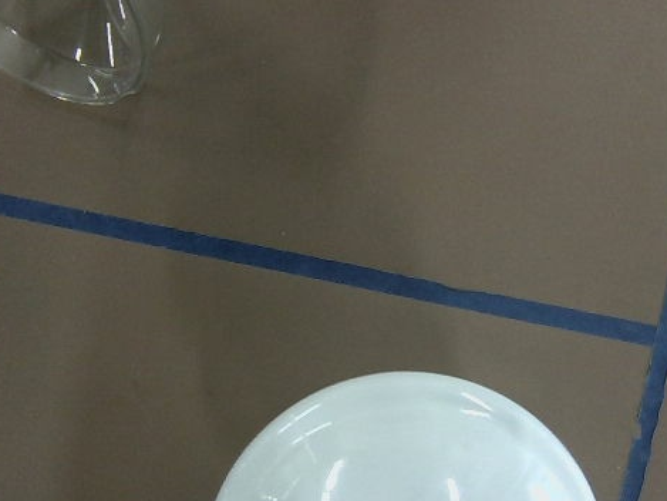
Need depth of the spot at (381, 336) from the camera. I need it in centimetres. Roughly is fine.
approx. 30 cm
How far would I have to move to get from the spot at (433, 261) to the spot at (74, 221) in a straight line? I need it in centimetres. Roughly is fine.
approx. 16 cm
distance the spot at (324, 125) and the spot at (195, 86)
I need it in centimetres. Roughly is fine.
approx. 6 cm
How far off is the spot at (433, 261) from whoever took this picture? I need it in centimetres. Roughly is fine.
approx. 30 cm
Estimate depth: the spot at (74, 221). I need it in centimetres. Roughly is fine.
approx. 31 cm
